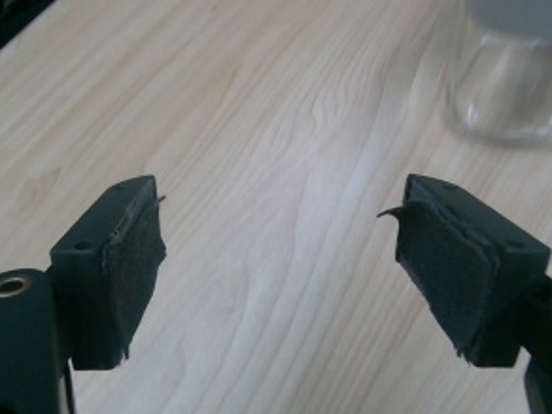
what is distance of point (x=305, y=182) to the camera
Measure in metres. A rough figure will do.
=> 0.23
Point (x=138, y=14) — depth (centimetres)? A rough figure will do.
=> 35
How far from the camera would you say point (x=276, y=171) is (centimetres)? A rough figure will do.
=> 24
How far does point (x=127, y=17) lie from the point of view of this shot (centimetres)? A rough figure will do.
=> 35
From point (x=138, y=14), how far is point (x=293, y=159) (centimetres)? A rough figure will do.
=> 22
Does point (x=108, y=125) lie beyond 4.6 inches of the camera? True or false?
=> true
